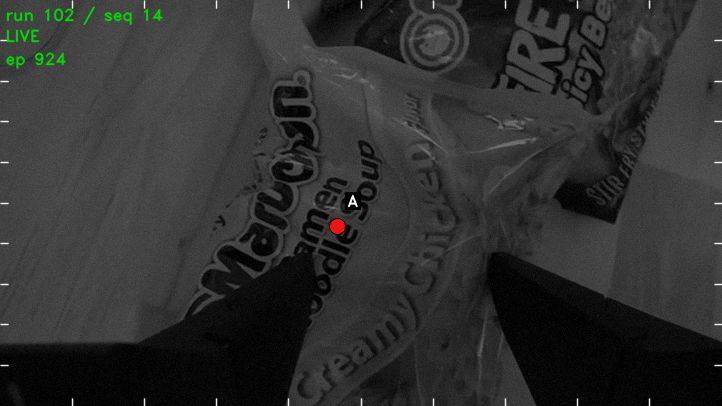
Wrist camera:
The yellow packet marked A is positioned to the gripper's left.
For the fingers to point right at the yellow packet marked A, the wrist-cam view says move up.
